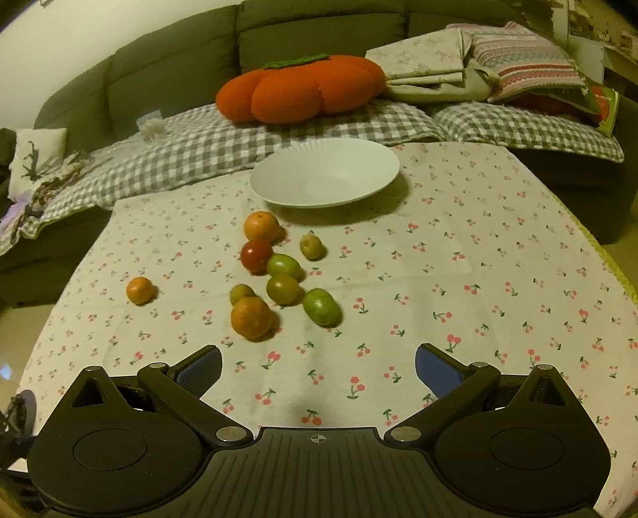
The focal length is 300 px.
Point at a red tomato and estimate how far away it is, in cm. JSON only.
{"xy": [256, 255], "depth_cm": 31.0}
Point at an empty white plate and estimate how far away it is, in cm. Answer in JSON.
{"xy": [325, 171], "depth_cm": 45.7}
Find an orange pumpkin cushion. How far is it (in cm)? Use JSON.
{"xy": [299, 87], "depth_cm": 45.1}
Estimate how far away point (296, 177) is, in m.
0.443
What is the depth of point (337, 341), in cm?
24.9
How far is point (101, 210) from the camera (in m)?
0.546
